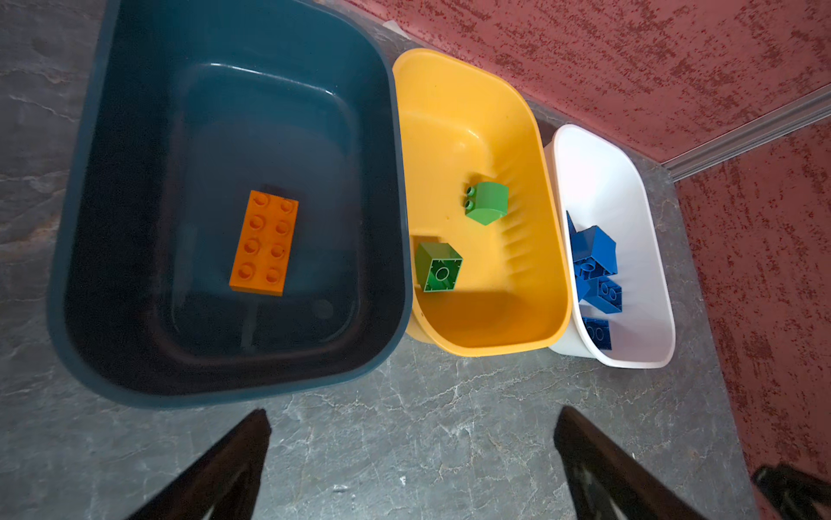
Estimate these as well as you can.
Closer to the gripper's fingertips: the orange plate at <261, 261> or the yellow tub at <468, 125>? Return JSON. -> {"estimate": "orange plate"}
Which item is farther from the fingertips of the robot's gripper, the blue brick at <595, 326> or the green block at <436, 257>? Return JSON. -> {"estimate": "blue brick"}
